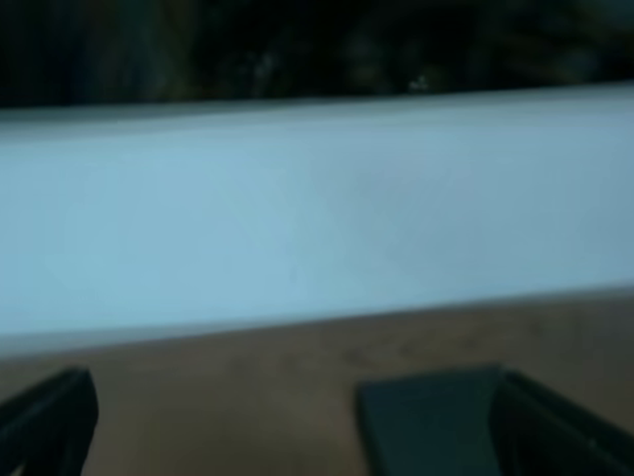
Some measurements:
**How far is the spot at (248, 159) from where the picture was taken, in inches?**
26.0

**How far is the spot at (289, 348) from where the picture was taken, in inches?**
29.7

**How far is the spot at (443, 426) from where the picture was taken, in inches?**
20.3

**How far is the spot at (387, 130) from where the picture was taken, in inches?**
26.7

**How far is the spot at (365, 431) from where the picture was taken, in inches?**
21.3

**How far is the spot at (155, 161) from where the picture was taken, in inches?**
25.1

